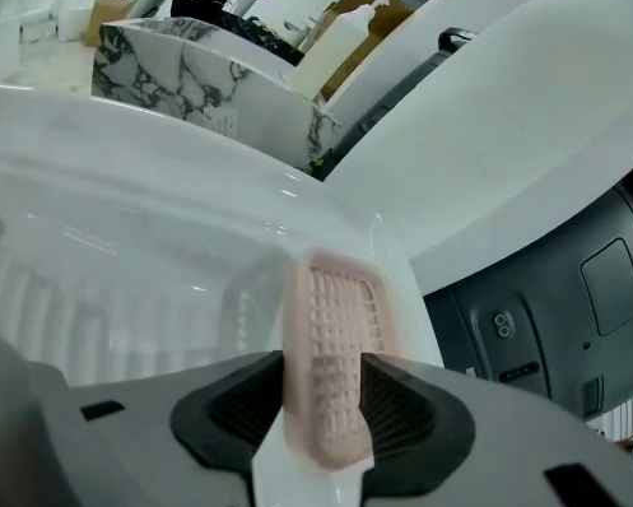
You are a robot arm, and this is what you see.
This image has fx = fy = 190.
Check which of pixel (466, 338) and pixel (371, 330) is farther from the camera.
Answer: For pixel (466, 338) versus pixel (371, 330), the deeper object is pixel (466, 338).
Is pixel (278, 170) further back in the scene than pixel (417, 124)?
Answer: no
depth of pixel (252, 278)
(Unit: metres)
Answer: The picture puts pixel (252, 278) at a depth of 0.108 m.
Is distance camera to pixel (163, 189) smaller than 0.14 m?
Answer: yes
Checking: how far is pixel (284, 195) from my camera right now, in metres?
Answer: In this image, the depth of pixel (284, 195) is roughly 0.139 m.
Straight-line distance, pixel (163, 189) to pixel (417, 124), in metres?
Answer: Pixel (163, 189) and pixel (417, 124) sit about 0.264 m from each other.
